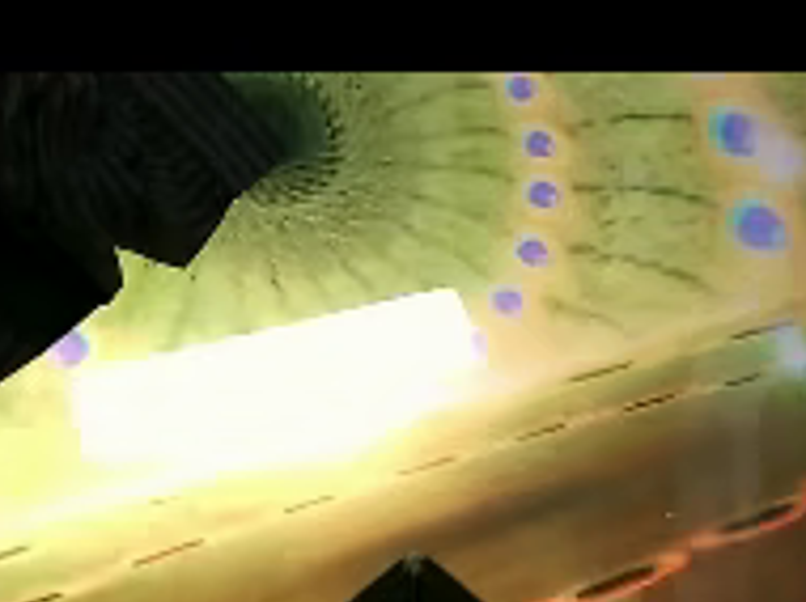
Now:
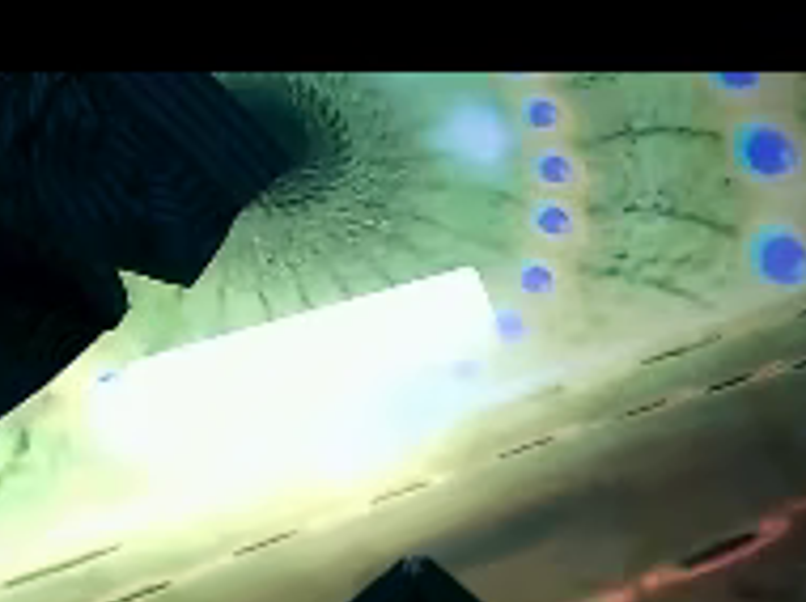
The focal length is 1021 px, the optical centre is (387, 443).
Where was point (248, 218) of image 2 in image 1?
[244, 204]
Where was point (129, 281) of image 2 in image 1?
[124, 261]
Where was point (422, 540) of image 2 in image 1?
[406, 526]
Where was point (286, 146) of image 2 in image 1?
[284, 136]
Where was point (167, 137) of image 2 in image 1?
[168, 122]
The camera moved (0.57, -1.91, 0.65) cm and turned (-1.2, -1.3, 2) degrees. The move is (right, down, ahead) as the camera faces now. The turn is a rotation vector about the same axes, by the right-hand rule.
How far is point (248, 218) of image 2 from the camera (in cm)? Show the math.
In image 1: (244, 204)
Lens distortion: small
With the camera's turn undone = (244, 204) rotated by (1.2, 1.3, -2) degrees = (258, 187)
Disparity in y = 187 − 218 = -31 px
Pixels from centre = 187 − 443 = -256 px
Depth = (focal length × move down − pixels from centre × move ahead) / disparity = (1021 × (-1.91) − (-256) × 0.65) / (-31) = (-1950.11 − (-166.4)) / (-31) = -1783.71 / (-31) = 57.5 cm
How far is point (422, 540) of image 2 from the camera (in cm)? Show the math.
In image 1: (406, 526)
Lens distortion: small
With the camera's turn undone = (406, 526) rotated by (1.2, 1.3, -2) degrees = (432, 503)
Disparity in y = 503 − 540 = -37 px
Pixels from centre = 503 − 443 = 60 px
Depth = (focal length × move down − pixels from centre × move ahead) / disparity = (1021 × (-1.91) − 60 × 0.65) / (-37) = (-1950.11 − 39) / (-37) = -1989.11 / (-37) = 53.8 cm
